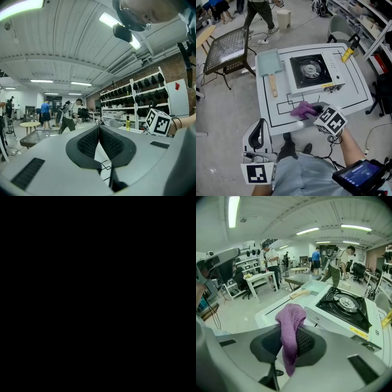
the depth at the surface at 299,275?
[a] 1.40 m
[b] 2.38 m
[a] 1.40 m

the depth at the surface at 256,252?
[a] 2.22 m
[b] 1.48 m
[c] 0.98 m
[a] 2.22 m

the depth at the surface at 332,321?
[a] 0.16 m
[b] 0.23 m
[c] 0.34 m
[a] 0.16 m

